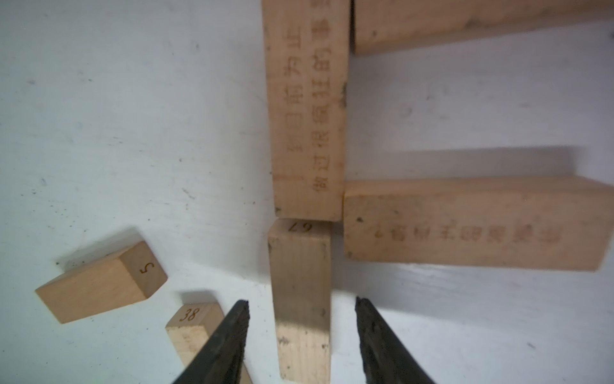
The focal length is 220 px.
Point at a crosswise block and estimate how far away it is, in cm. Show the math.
Pixel: (120, 279)
Edge pixels: (92, 261), (111, 309)
Apparent size = √((111 − 92)² + (309 − 261)²) = 52 px
True size ≈ 2.6 cm
Depth = focal length × true size ÷ apparent size = 220 × 2.6 ÷ 52 = 11.0 cm
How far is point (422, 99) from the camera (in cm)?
7.1
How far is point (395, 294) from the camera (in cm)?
9.5
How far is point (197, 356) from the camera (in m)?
0.07
